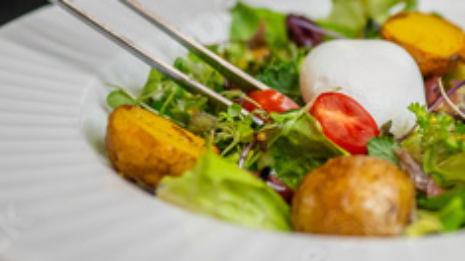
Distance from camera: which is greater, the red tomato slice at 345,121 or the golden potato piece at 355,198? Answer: The red tomato slice is the farther one.
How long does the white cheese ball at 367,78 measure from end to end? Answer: Approximately 0.046 meters.
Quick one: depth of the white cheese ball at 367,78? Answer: The camera is 0.488 meters from the white cheese ball at 367,78.
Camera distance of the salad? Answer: Close to 0.483 meters.
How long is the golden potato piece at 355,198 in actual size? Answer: That's around 0.036 meters.
